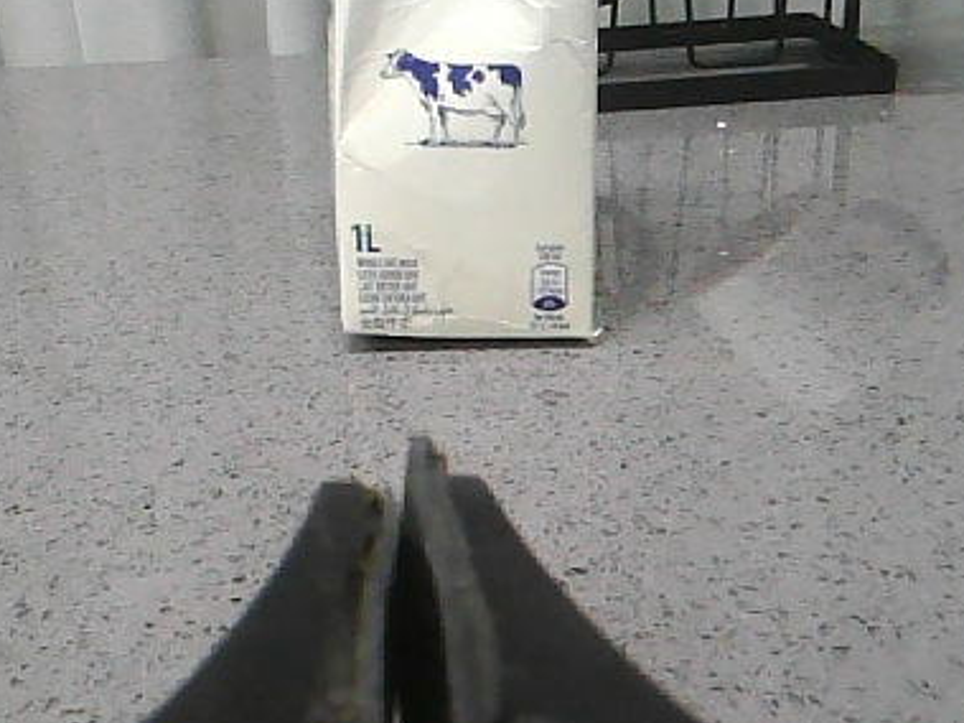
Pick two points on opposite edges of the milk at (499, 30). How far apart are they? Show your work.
True size ≈ 7.0 cm
Endpoints: (331, 30), (593, 30)
Apparent size = 593 − 331 = 262 px
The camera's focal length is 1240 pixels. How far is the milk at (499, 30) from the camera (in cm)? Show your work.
Distance from the camera = focal length × true size ÷ apparent size = 1240 × 7.0 ÷ 262 = 33.1 cm
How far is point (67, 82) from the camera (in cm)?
75.2
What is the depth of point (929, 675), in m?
0.230
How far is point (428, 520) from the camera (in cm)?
10.9
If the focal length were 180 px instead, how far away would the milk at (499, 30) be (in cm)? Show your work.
Distance from the camera = focal length × true size ÷ apparent size = 180 × 7.0 ÷ 262 = 4.8 cm
